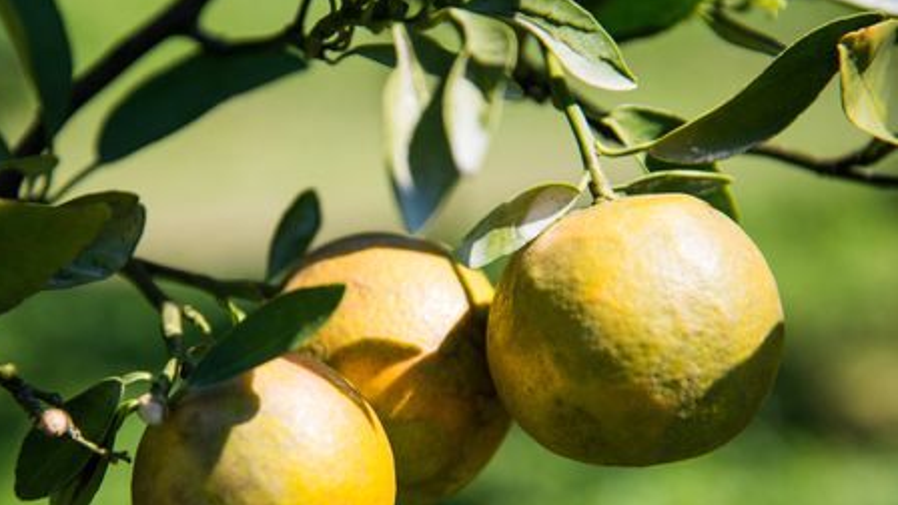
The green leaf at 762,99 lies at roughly 58.8cm from the camera.
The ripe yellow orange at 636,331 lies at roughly 56.4cm from the camera.
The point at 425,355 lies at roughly 61.7cm from the camera.
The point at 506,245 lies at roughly 58.5cm from the camera.
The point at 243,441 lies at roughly 55.8cm from the camera.
